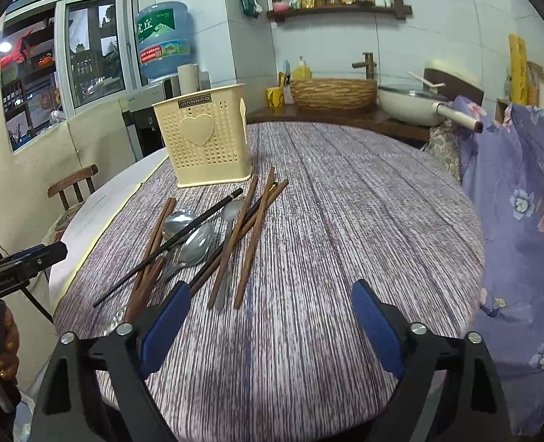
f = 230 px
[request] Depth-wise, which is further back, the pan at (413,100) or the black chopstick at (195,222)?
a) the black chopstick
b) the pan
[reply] b
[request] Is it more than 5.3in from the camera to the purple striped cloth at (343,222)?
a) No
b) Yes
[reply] b
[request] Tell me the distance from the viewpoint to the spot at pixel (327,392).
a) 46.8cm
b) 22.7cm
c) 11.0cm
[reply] c
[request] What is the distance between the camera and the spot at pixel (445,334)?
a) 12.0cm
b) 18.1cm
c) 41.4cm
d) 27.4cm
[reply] a
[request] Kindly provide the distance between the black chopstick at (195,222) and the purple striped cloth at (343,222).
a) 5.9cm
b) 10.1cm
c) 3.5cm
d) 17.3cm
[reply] d
